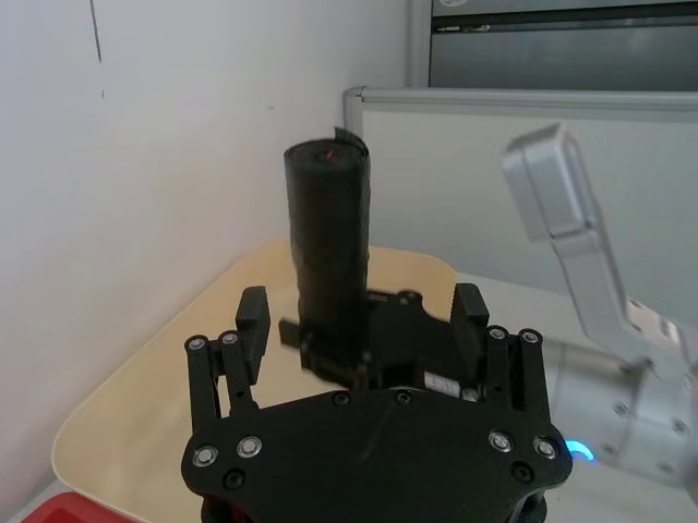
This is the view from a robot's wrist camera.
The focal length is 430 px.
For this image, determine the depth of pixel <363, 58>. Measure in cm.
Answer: 82.9 cm
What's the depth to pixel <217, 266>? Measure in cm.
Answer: 52.8 cm
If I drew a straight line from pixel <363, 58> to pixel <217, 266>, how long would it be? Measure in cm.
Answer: 53.7 cm
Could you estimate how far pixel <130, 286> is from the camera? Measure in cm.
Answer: 41.8 cm
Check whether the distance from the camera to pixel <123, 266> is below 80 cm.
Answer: Yes
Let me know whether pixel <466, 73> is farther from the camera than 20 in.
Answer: Yes
